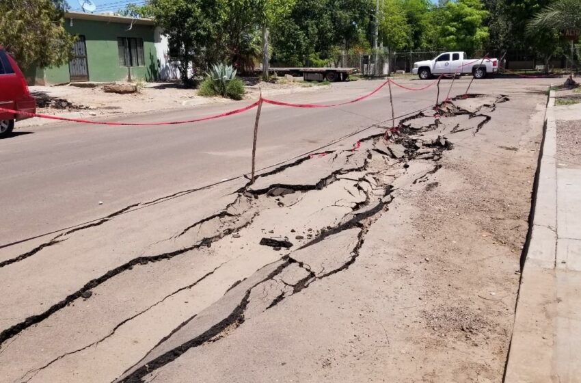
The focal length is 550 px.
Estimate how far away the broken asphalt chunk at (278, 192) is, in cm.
720.1
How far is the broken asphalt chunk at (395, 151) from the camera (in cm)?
1053.1
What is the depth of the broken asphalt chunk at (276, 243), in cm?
553.1
